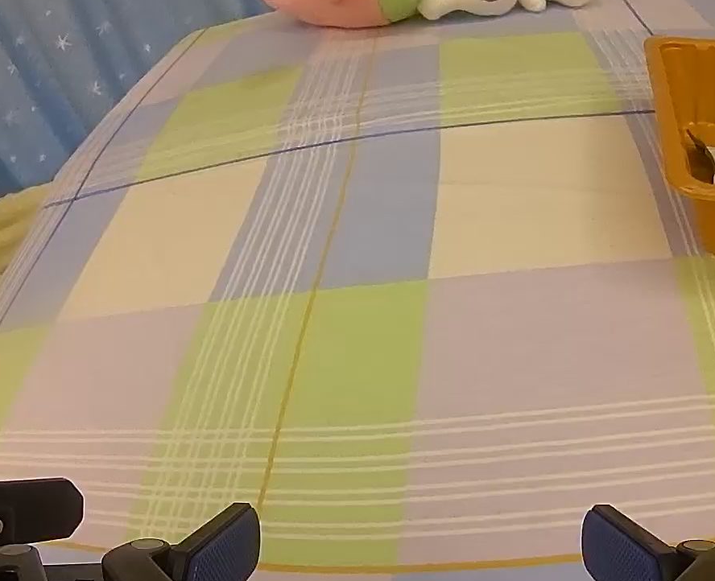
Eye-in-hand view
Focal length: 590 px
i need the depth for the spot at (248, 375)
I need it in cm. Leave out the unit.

33.9

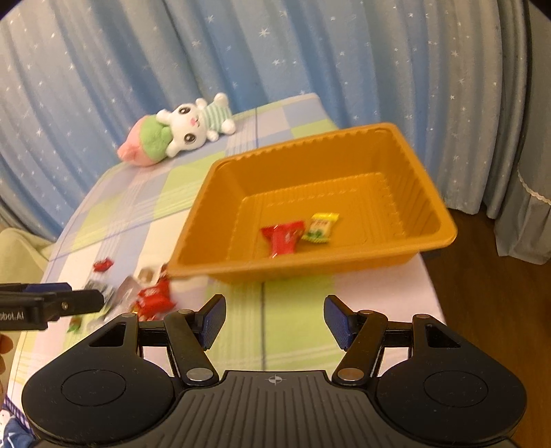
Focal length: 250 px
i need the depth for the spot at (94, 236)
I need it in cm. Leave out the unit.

49.4

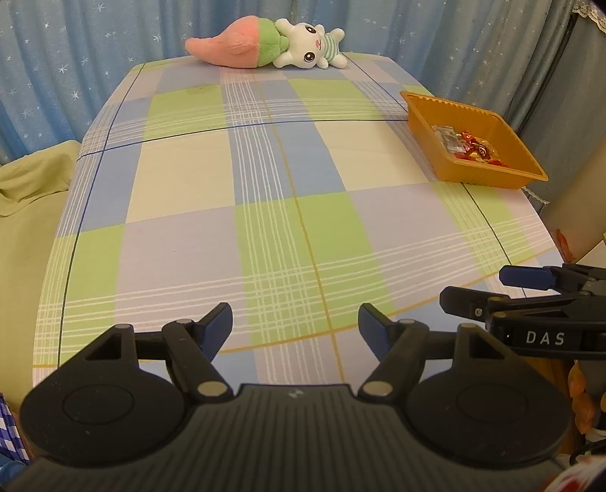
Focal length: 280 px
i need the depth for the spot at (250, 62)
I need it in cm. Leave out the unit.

54.4

